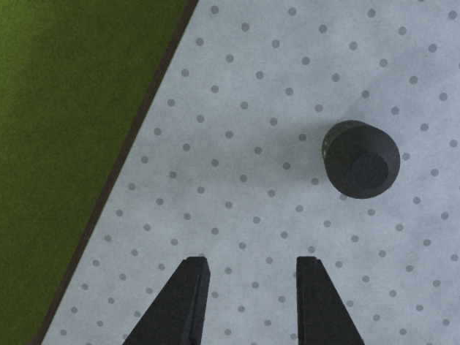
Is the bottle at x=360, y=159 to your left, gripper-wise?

No.

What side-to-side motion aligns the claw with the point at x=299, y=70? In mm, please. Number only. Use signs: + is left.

-30

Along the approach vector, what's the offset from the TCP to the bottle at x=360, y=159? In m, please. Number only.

0.161

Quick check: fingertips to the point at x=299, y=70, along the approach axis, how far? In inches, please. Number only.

12.9

